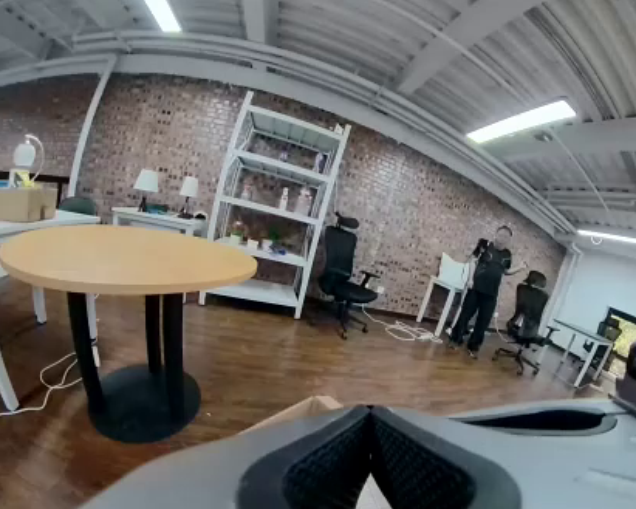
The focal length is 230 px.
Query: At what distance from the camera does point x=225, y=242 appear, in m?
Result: 2.270 meters.
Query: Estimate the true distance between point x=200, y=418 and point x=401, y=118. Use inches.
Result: 128.8 inches.
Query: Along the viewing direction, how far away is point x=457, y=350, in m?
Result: 2.317 meters.
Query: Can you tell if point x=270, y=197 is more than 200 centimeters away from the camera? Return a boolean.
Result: True
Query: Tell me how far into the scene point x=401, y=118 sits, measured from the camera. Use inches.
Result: 99.5 inches.
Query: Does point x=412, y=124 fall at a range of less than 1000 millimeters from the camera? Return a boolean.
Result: False
